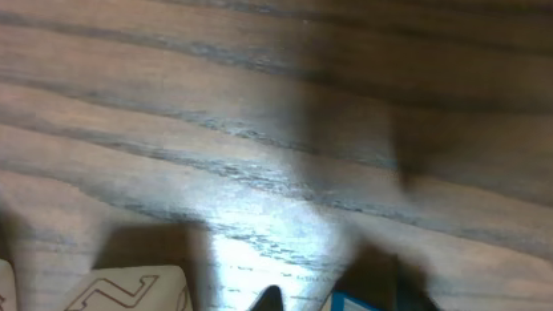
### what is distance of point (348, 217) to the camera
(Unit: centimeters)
Roughly 12 centimeters

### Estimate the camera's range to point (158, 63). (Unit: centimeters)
Roughly 12 centimeters

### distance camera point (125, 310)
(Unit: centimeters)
Roughly 11 centimeters

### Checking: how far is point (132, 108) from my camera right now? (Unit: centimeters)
Roughly 12 centimeters

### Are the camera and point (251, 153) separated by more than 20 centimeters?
No

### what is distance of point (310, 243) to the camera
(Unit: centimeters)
Roughly 12 centimeters

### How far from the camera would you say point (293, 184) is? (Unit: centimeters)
Roughly 12 centimeters

